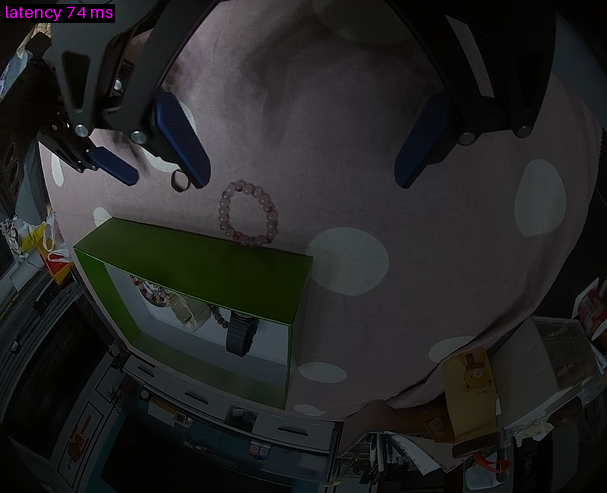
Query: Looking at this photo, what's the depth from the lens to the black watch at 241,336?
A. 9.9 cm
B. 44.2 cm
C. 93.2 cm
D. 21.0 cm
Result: D.
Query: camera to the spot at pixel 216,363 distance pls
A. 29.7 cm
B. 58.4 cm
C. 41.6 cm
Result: A.
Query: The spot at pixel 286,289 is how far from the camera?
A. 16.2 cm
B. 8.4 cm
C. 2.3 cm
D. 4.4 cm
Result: A.
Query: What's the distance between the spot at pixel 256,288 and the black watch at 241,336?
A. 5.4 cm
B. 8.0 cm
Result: B.
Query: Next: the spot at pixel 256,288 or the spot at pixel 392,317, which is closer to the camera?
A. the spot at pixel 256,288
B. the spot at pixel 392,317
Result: A.
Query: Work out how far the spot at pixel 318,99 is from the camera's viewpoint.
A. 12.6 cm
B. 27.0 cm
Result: A.
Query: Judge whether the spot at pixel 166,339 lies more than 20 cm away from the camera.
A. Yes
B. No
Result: A.
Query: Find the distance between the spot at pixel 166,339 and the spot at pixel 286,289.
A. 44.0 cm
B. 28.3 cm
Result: B.
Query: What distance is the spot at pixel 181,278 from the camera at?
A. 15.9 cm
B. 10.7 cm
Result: A.
